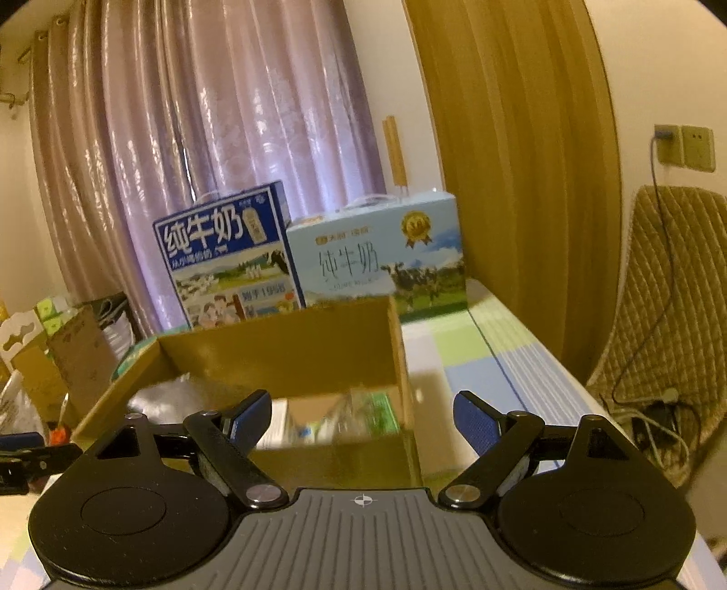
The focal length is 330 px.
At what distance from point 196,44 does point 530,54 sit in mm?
1372

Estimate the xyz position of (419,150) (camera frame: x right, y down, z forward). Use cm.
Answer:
(13.6, -38.2, 72.6)

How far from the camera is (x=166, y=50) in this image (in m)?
1.01

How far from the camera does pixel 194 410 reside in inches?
12.40

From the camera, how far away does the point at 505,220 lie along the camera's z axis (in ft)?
2.17

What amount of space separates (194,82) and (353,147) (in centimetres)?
81.8

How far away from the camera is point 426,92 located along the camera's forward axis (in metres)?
0.55

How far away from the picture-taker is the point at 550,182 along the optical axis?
24.90 inches

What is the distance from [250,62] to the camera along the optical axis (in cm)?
112.2

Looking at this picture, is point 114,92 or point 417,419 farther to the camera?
point 114,92

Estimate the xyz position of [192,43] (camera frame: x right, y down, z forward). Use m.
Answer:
(-0.754, -1.212, 1.025)

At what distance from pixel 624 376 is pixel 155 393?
94.6 cm

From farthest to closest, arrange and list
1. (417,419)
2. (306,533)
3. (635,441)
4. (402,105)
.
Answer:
(402,105)
(635,441)
(417,419)
(306,533)

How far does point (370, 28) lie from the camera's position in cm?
77.8

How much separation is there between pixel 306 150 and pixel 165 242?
3.288 feet

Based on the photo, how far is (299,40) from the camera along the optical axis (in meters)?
1.09

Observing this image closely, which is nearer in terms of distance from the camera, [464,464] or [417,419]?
[464,464]

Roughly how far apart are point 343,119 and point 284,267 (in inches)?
39.94

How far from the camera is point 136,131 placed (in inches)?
46.12

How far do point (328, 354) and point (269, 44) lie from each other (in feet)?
4.73

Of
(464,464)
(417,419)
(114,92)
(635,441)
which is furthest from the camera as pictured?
(114,92)

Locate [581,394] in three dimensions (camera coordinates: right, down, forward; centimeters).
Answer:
(26.2, 9.6, 33.6)

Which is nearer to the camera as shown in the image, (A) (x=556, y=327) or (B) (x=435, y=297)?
(B) (x=435, y=297)
